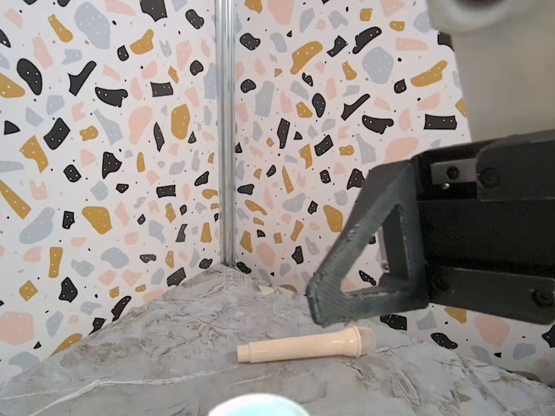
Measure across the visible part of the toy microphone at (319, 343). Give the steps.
True size ~ 23.3 cm
Edge pixels: (237, 348), (375, 340)
Size in the image = sqrt((375 - 237)**2 + (348 - 340)**2) = 138 px
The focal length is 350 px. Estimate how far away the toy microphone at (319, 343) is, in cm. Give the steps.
Depth = focal length * true size / size in the image = 350 * 23.3 / 138 = 59.1 cm
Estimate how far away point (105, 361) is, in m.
0.58
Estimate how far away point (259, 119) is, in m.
0.80
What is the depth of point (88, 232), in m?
0.62
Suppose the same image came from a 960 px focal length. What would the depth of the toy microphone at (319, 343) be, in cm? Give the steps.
Depth = focal length * true size / size in the image = 960 * 23.3 / 138 = 162.1 cm
